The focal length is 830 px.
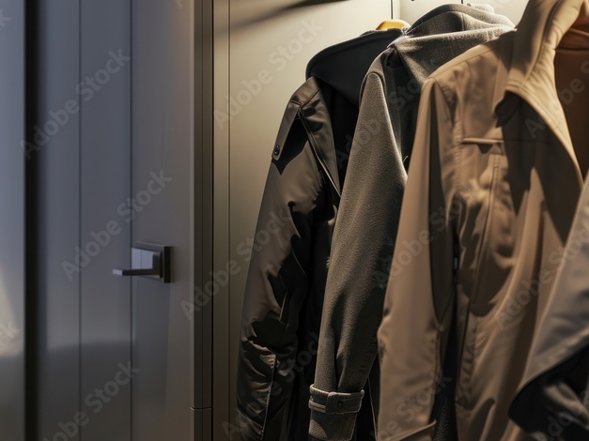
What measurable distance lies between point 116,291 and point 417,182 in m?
1.31

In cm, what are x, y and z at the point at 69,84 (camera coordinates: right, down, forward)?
(-72, -44, 268)

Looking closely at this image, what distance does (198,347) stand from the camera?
181 cm

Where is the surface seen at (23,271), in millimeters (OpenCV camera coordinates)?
(-958, 181, 2973)

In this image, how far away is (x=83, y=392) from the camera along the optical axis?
259cm

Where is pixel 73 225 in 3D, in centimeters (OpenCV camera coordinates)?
(-70, 2, 266)

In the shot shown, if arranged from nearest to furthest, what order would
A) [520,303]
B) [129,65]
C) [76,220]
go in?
[520,303], [129,65], [76,220]

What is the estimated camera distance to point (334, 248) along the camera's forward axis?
1397 mm

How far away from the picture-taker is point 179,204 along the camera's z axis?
74.8 inches

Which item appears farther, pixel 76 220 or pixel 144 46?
pixel 76 220

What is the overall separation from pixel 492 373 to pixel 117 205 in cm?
140

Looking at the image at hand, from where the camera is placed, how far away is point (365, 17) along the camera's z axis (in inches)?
75.8

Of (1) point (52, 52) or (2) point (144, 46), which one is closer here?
(2) point (144, 46)

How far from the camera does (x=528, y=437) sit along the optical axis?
1.13 m

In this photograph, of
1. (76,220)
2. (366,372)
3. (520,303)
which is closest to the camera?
(520,303)

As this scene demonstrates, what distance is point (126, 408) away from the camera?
226cm

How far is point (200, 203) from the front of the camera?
1.80m

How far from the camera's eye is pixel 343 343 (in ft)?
4.53

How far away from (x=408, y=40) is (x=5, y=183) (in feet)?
7.22

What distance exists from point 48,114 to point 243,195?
131 centimetres

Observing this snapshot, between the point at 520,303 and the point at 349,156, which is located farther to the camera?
the point at 349,156

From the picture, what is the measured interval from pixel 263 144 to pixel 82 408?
3.99 ft

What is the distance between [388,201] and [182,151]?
2.23 ft
